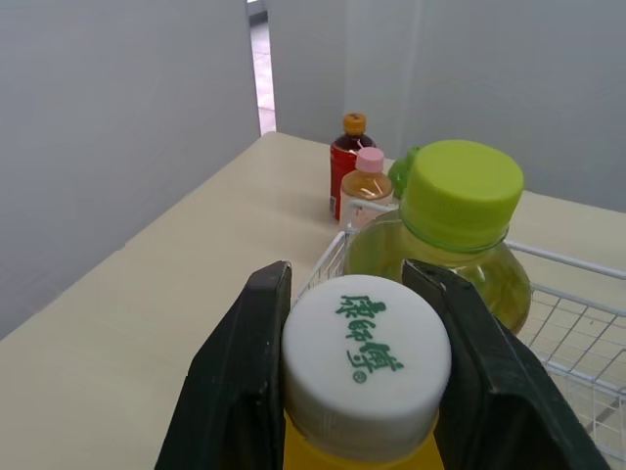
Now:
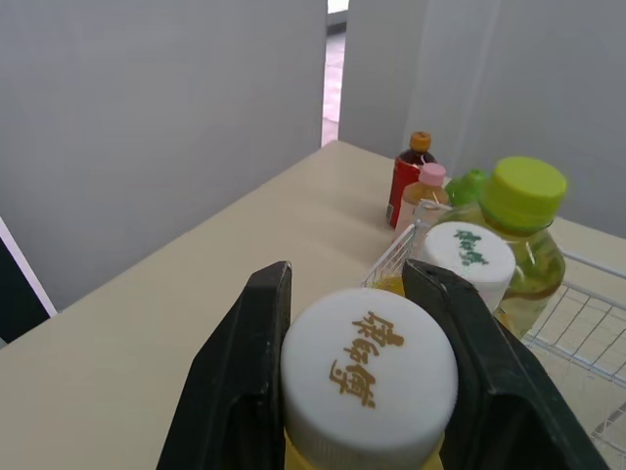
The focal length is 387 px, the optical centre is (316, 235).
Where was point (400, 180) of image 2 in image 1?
[338, 169]
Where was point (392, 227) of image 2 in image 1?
[336, 221]
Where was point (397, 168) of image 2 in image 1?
[333, 156]
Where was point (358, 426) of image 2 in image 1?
moved
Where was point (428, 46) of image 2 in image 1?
[357, 22]
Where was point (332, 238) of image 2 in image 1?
[271, 240]
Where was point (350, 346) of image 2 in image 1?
moved
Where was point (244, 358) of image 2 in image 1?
on the gripper
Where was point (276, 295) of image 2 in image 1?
on the gripper
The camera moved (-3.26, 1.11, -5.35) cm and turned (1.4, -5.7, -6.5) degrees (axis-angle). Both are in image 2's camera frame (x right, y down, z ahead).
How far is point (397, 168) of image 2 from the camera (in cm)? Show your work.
In image 1: (333, 156)
Lens distortion: small
Corrected for the turn = (333, 156) rotated by (-1.4, 5.7, 6.5) degrees = (380, 170)
Disparity in x = 380 − 397 = -17 px
Pixels from centre = 380 − 316 = 64 px
Depth = (focal length × move right − pixels from centre × move ahead) ÷ disparity = (387 × (-3.26) − 64 × (-5.35)) ÷ (-17) = (-1261.62 − (-342.4)) ÷ (-17) = -919.22 ÷ (-17) = 54.1 cm
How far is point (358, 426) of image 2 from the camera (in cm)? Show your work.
In image 1: it moved, so can't triangulate
Depth ≈ 5.9 cm
